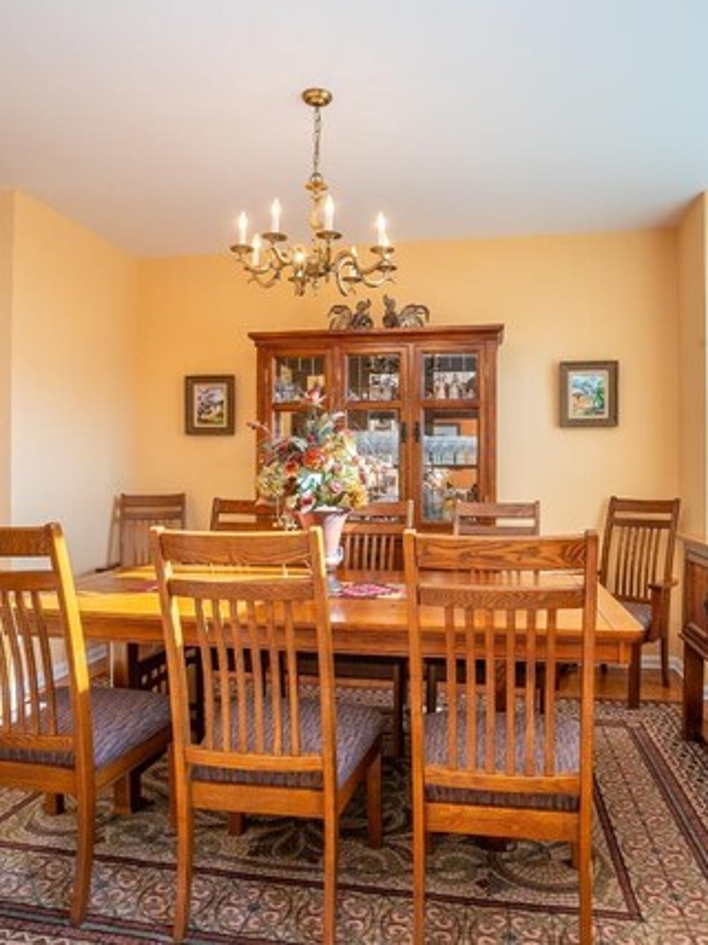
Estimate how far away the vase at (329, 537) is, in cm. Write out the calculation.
Edges: (328, 508), (328, 573)
Physical span ≈ 22.3 cm
Span in the image = 573 - 508 = 65 px
Focal length ≈ 620 px
Depth = focal length * physical span / span in the image = 620 * 22.3 / 65 = 212.7 cm
